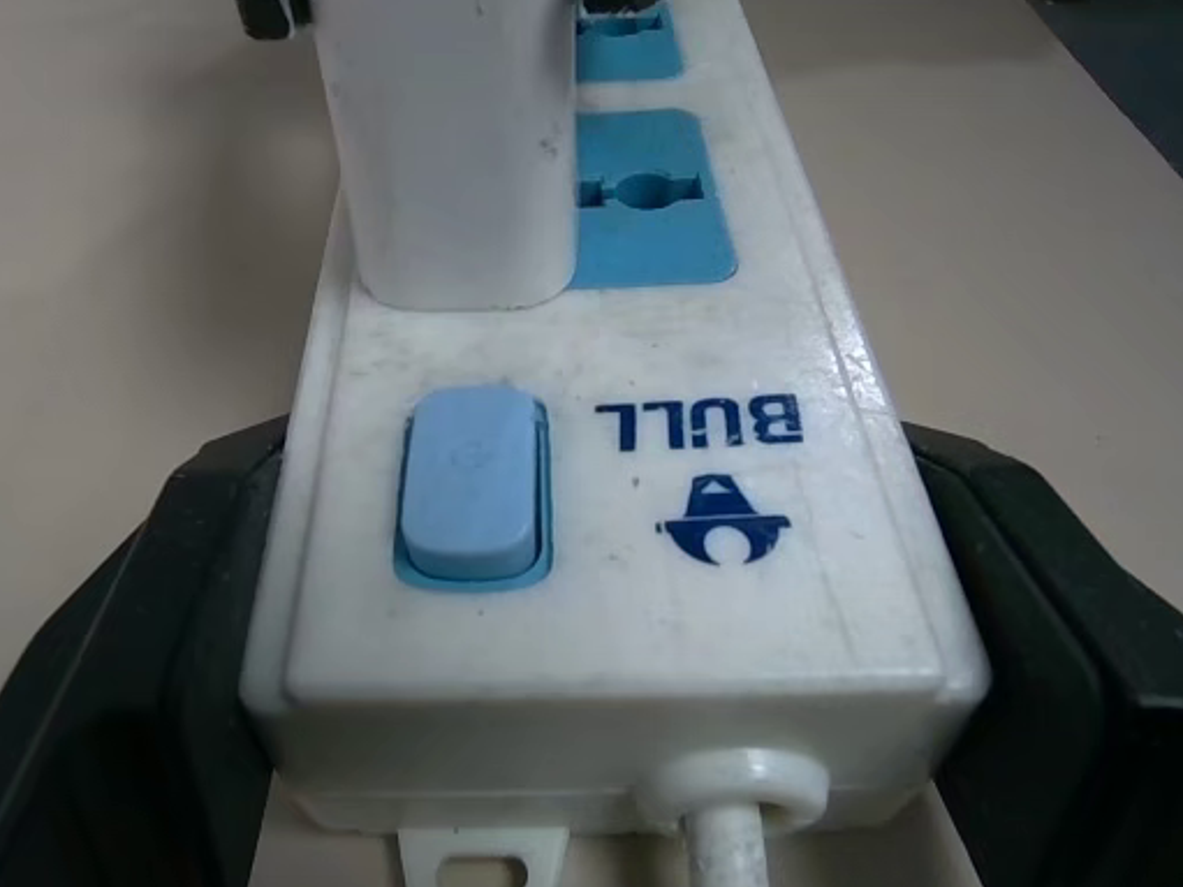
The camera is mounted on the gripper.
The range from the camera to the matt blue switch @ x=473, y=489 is 7 cm.
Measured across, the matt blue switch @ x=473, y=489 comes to 1 cm.
